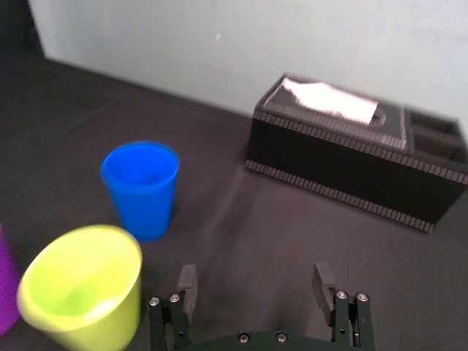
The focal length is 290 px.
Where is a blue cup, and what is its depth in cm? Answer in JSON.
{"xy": [140, 170], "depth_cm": 28.7}
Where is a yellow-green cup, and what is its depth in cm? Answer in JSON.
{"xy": [78, 290], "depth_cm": 20.9}
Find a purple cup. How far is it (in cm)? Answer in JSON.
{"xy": [9, 272], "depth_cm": 19.9}
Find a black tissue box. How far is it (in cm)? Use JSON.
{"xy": [397, 166], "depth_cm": 30.5}
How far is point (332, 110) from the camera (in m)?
0.34
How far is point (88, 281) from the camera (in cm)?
21.3
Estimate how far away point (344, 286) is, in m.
0.28
